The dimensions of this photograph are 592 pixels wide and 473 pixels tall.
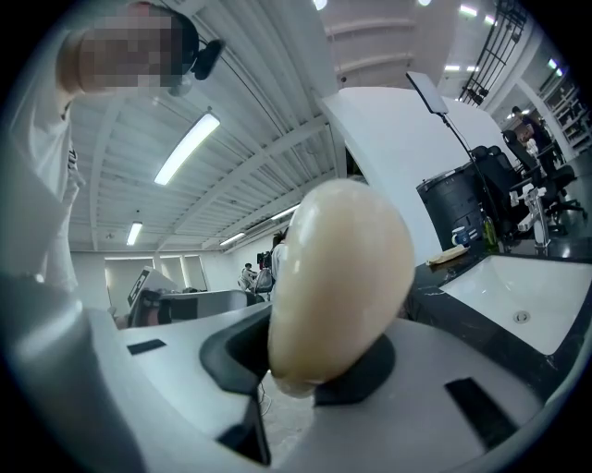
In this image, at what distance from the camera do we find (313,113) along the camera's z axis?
1689 mm

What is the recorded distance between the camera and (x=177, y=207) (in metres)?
2.514

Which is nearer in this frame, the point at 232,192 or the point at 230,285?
the point at 232,192

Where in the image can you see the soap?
[338,267]

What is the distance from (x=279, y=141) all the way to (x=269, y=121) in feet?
1.268

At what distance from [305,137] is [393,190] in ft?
5.265

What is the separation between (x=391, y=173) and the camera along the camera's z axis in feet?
3.317

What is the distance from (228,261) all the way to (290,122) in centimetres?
435.7

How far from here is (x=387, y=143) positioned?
1.021 metres

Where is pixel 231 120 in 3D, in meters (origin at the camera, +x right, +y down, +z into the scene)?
(-0.843, -1.457, 1.403)

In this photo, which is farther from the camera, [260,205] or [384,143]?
[260,205]

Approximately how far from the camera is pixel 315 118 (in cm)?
175.7

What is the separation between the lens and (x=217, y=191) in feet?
8.030

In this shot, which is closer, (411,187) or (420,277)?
(420,277)

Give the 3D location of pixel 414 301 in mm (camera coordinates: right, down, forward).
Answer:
(423, 245, 385)

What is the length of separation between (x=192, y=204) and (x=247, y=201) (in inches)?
54.14

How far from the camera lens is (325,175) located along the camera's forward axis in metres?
3.548

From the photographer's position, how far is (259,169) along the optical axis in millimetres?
2565
